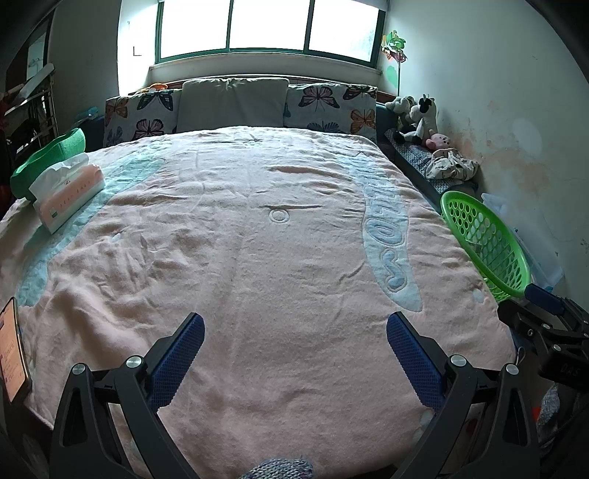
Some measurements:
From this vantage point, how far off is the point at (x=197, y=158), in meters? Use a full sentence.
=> Along the camera's viewing axis, the point at (x=197, y=158) is 0.399 meters out.
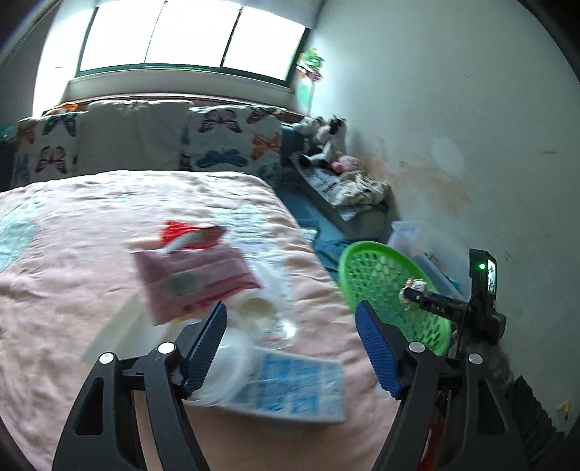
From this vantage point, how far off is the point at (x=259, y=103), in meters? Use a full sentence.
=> Along the camera's viewing axis, the point at (x=259, y=103) is 1.661 meters out.
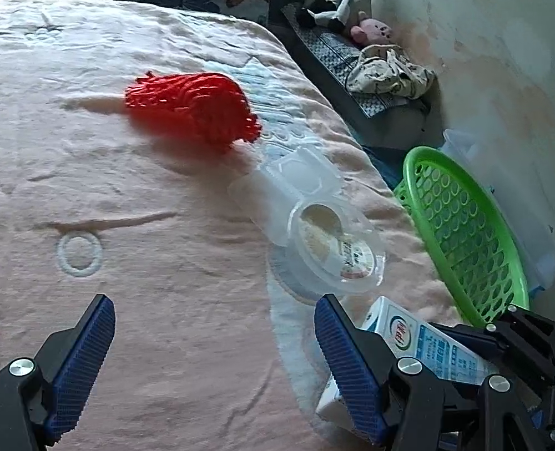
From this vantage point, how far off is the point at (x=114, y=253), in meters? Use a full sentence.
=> Along the camera's viewing axis, the point at (x=114, y=253) is 0.169 meters out.
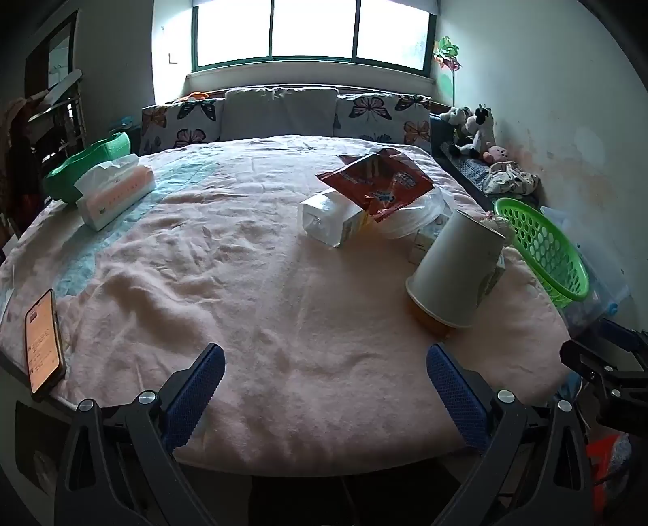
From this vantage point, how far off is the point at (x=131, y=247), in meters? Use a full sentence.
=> Along the camera's viewing axis, the point at (x=131, y=247) is 0.266 meters out.
